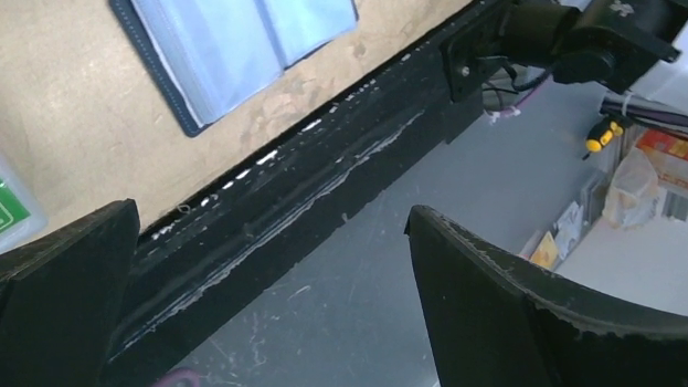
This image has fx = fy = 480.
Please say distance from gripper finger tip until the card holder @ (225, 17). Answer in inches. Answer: 6.9
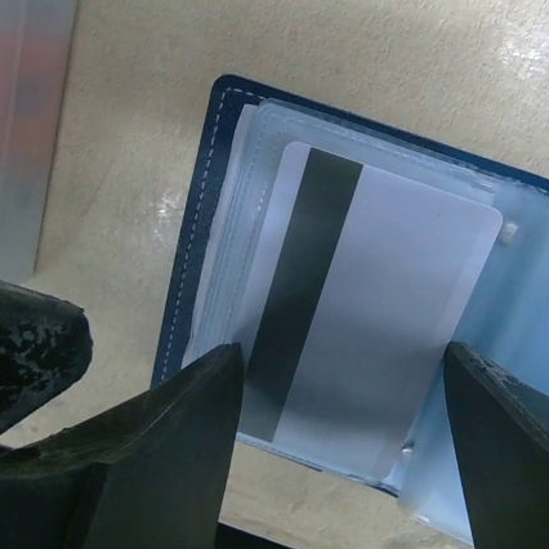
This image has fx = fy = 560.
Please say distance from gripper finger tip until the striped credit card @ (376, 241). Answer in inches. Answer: 1.4
